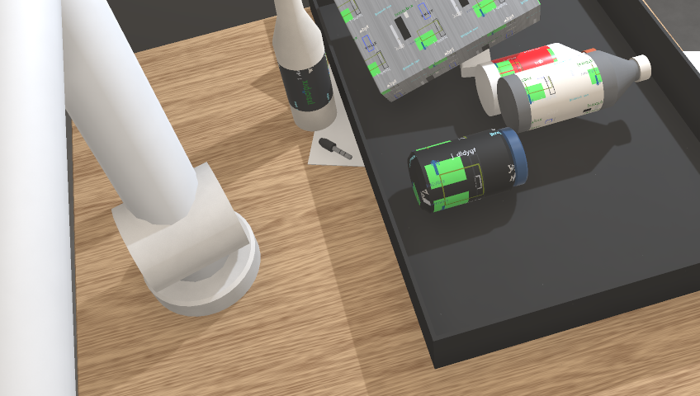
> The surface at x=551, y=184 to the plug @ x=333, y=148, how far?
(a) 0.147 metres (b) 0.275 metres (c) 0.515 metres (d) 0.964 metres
b
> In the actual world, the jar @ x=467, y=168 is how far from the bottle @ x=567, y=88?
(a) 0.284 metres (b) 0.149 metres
b
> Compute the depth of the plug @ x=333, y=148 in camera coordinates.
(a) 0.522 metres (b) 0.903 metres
b
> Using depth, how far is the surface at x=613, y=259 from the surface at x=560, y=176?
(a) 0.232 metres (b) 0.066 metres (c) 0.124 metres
c
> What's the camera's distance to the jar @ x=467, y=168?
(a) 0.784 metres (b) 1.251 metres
a
